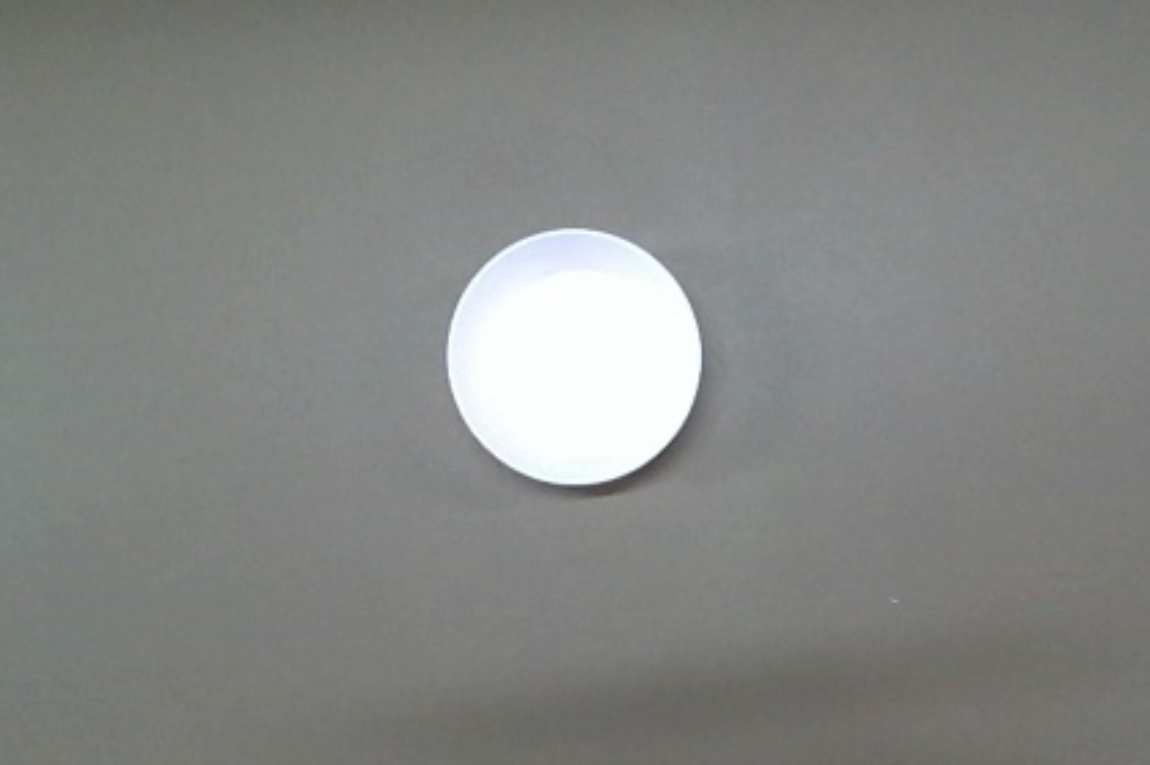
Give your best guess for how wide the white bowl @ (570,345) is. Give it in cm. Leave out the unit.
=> 12.6
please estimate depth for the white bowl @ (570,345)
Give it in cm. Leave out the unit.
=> 53.5
